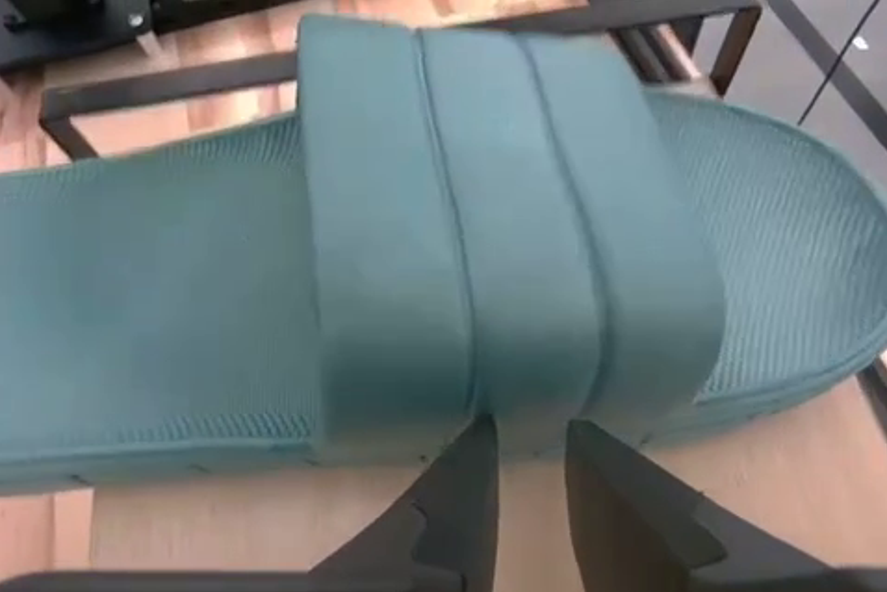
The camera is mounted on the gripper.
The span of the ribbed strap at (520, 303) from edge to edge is 7.0 cm.
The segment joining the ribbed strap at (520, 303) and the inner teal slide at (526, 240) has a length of 1.3 cm.
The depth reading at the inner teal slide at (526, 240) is 10.7 cm.
